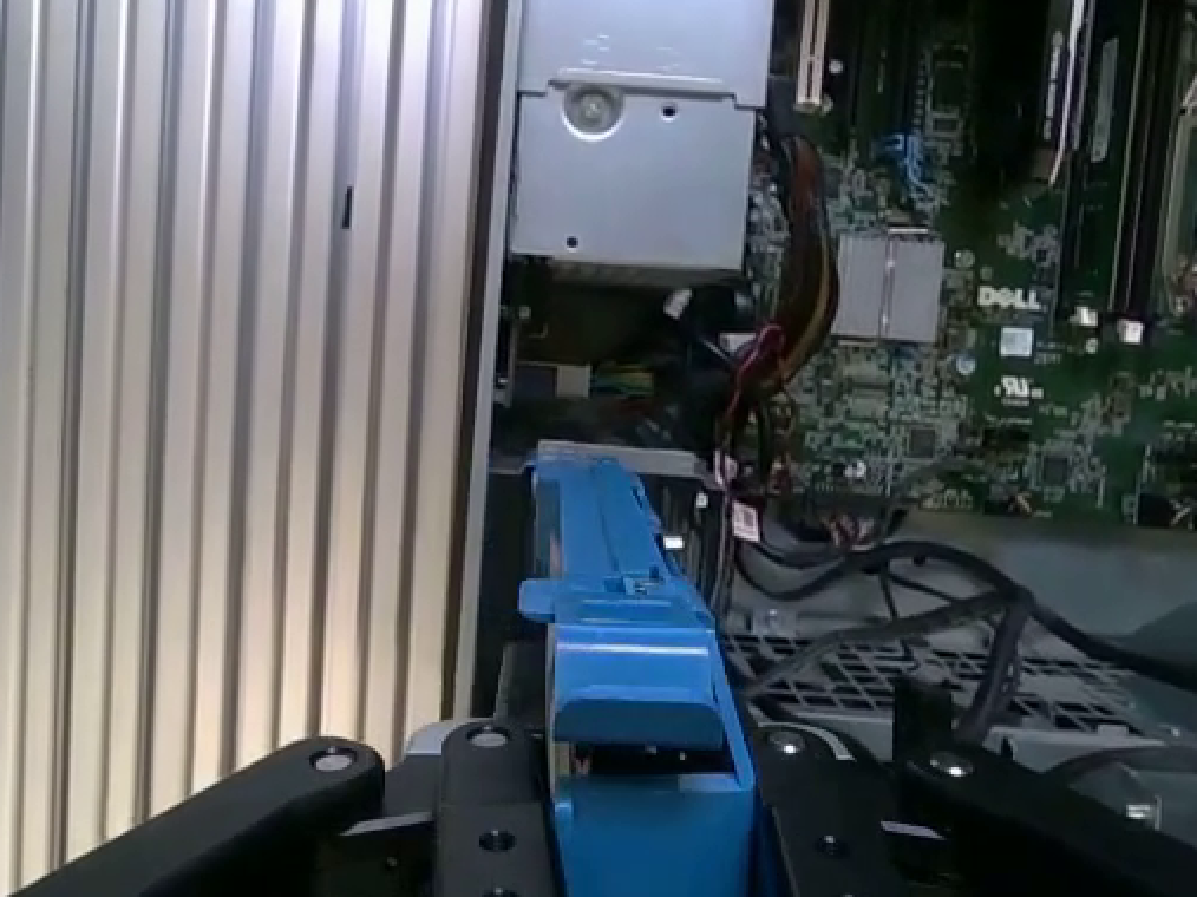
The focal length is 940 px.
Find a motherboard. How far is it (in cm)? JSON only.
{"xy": [1037, 38], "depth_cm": 32.9}
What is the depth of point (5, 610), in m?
0.455
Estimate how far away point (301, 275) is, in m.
0.439
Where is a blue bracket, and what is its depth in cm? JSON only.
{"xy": [655, 841], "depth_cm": 10.1}
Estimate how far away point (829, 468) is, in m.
0.409
